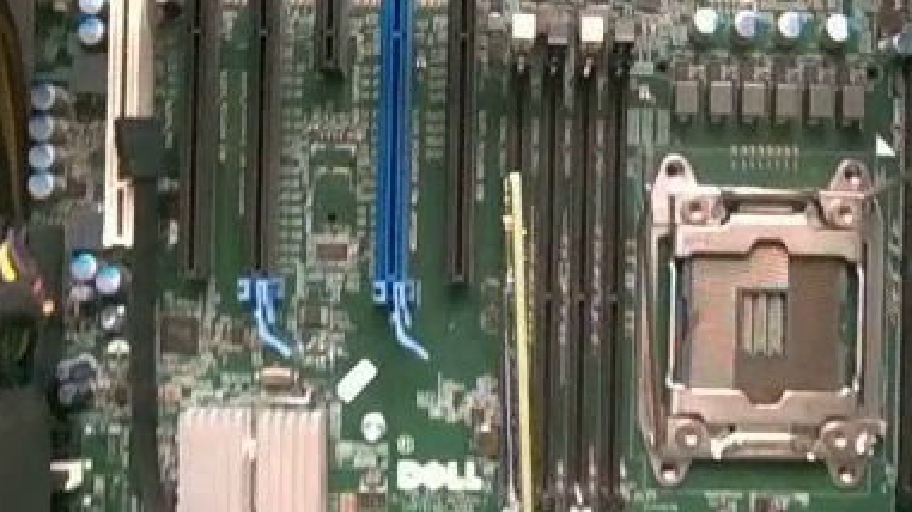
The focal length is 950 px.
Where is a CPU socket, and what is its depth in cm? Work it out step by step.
Position in the image: (760, 326)
Endpoints: (760, 190), (760, 460)
Span in the image = 460 - 190 = 270 px
True span ≈ 8.4 cm
Depth = focal length × true span / span in the image = 950 × 8.4 / 270 = 29.6 cm
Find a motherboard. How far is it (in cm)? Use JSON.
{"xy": [712, 63], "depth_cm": 29.5}
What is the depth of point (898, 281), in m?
0.30
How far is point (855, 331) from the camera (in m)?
0.29
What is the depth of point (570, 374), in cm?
29.2
